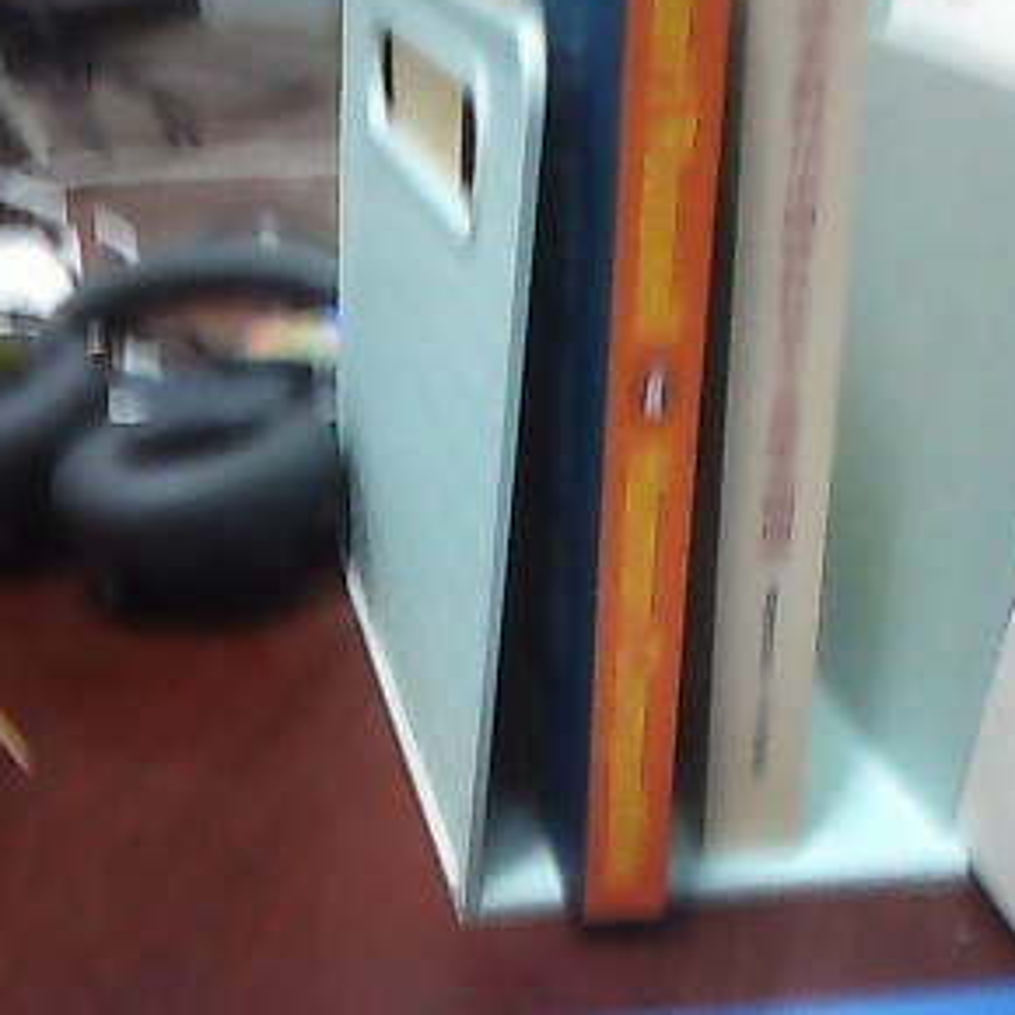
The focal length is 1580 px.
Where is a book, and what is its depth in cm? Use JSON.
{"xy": [796, 99], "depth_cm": 27.9}
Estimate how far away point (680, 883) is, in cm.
35.7
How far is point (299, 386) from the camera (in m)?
0.51
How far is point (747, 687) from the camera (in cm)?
34.4
